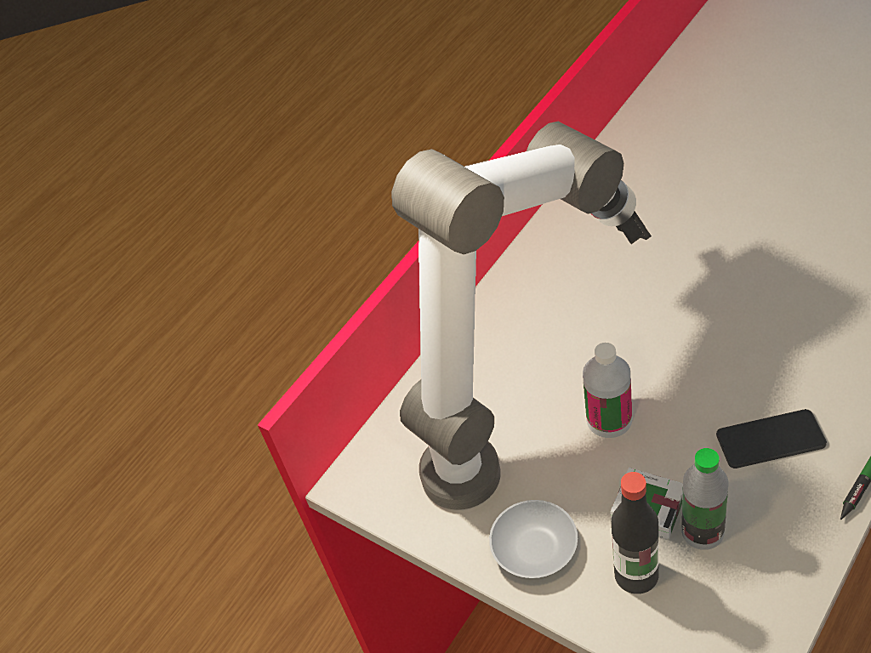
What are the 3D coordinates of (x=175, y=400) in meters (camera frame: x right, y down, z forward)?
(-0.698, 0.200, 2.983)

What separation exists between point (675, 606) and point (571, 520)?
181mm

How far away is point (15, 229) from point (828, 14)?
2527 millimetres

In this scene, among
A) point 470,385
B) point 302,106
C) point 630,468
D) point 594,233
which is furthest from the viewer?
point 302,106

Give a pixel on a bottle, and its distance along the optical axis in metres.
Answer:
(635, 537), 1.393 metres

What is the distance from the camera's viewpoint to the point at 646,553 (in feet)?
4.662

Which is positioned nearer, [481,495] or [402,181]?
[402,181]

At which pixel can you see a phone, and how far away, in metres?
(771,439), 1.617 metres

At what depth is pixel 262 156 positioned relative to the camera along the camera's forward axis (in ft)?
11.844

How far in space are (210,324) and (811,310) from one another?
1.854 meters

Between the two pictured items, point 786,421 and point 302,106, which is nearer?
point 786,421

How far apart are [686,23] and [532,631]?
132.7 centimetres

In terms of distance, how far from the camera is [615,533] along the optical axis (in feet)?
4.625

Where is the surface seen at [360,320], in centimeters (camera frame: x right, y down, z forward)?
(-11.2, -0.8, 164.8)

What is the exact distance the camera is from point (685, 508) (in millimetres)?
1483

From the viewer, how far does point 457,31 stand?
3.900m

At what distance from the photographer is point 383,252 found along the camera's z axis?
323.2 centimetres

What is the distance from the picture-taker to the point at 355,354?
166.3cm

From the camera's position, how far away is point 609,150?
1.433m
